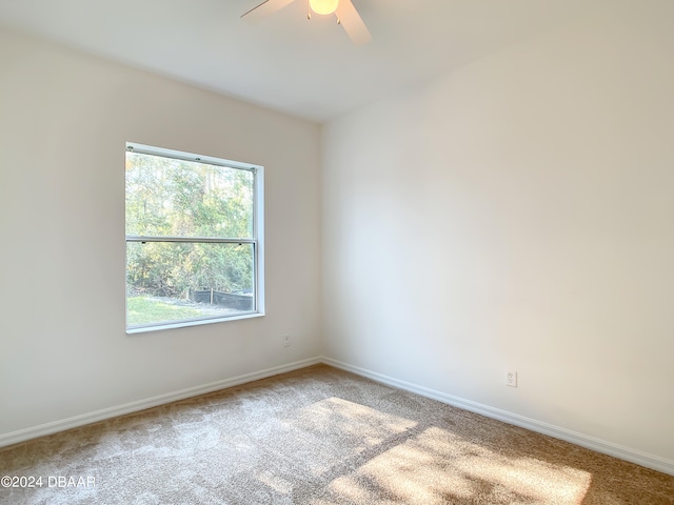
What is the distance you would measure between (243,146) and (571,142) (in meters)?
2.68

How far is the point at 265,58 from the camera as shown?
2773 millimetres

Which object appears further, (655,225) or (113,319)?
(113,319)

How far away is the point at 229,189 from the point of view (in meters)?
3.59

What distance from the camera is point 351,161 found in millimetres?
3834

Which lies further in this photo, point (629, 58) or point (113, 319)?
point (113, 319)

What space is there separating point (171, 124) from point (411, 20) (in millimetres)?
2030

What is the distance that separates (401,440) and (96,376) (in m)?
2.23

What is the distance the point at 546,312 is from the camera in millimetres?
2492

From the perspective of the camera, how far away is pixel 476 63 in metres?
2.82

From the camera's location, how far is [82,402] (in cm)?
265

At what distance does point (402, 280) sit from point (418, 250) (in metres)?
0.32

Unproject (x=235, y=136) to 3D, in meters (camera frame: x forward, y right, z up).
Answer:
(3.49, -0.96, 1.09)

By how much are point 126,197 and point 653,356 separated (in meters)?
3.70

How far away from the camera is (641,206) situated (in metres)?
2.12

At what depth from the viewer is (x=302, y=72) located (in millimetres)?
2988

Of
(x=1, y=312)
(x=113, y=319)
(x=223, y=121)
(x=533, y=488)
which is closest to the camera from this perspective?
(x=533, y=488)

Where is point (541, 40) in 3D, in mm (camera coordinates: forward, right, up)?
(2488, 1374, 1423)

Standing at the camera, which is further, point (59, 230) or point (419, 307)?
point (419, 307)

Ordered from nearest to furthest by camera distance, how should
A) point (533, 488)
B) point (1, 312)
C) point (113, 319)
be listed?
1. point (533, 488)
2. point (1, 312)
3. point (113, 319)

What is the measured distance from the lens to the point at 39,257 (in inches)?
98.6

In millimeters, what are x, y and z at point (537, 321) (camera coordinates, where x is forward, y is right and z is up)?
(2533, 1370, -471)

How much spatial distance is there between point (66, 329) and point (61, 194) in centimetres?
95
